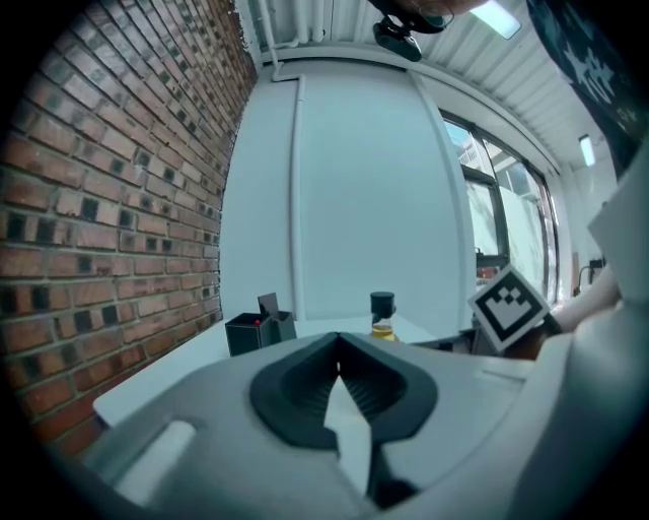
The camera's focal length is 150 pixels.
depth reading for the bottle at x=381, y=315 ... 0.19 metres
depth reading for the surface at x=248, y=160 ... 0.66 metres
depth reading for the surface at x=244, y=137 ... 0.66 metres
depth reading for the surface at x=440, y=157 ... 0.70 metres
